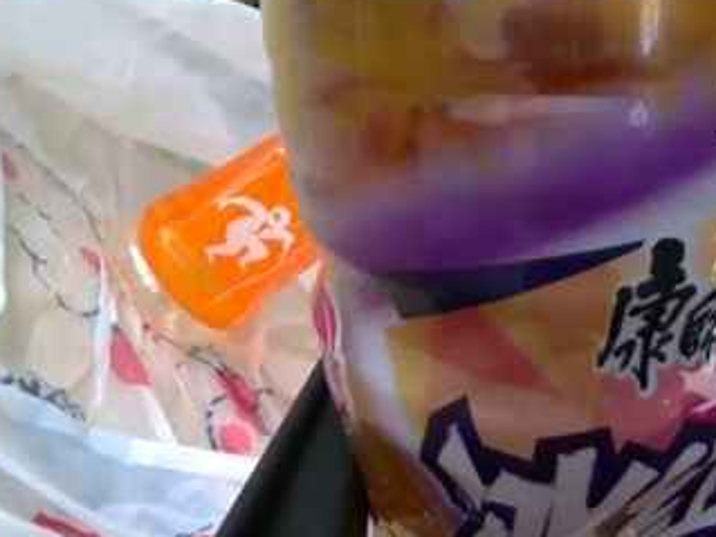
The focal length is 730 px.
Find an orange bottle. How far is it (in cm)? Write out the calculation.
Position in the image: (221, 248)
Edge pixels: (186, 186), (255, 310)
Size in the image = sqrt((255 - 186)^2 + (310 - 186)^2) = 142 px
Real size ≈ 6.1 cm
Depth = focal length * real size / size in the image = 730 * 6.1 / 142 = 31.4 cm
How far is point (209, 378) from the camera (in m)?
0.338
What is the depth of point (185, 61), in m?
0.341
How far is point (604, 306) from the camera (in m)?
0.064
